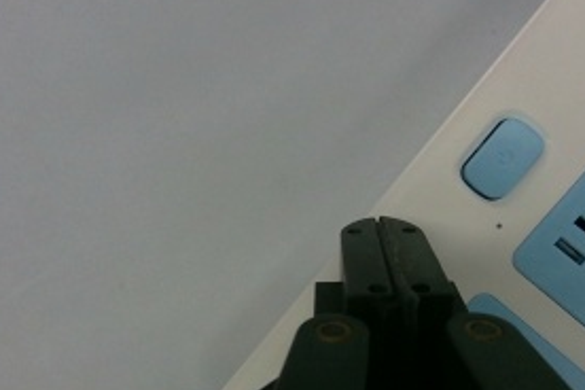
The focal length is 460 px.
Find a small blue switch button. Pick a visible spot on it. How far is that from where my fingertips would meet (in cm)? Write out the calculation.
Where the fingertips would meet: at (380, 255), depth ≈ 11.4 cm
Small blue switch button: at (505, 155), depth ≈ 10.2 cm
Ahead = object depth - fingertip depth = 10.2 - 11.4 = -1.2 cm
Right of the fingertips ≈ 2.7 cm
Down from the fingertips ≈ -2.3 cm
Straight-line distance = √(ahead² + right² + down²) = √((-1.2)² + 2.7² + (-2.3)²) = 3.7 cm
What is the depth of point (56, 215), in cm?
15.7
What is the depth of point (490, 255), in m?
0.105
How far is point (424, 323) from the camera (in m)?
0.074
